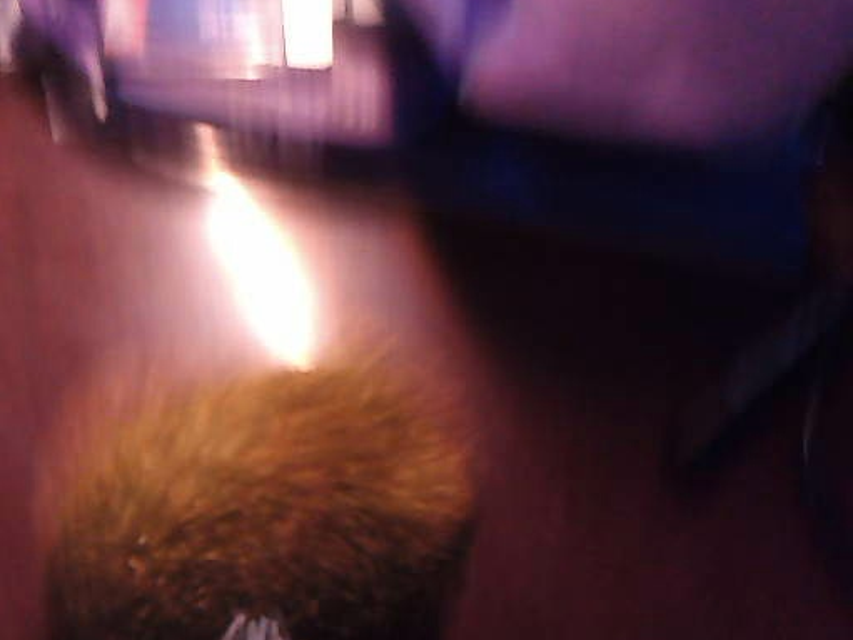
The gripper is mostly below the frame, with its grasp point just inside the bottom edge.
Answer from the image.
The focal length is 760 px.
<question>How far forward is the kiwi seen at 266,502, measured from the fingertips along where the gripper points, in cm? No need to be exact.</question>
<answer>About 5 centimeters.</answer>
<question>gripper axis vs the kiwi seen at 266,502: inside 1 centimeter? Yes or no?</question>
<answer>no</answer>
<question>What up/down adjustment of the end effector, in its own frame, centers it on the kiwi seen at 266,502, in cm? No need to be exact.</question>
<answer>3 centimeters down.</answer>
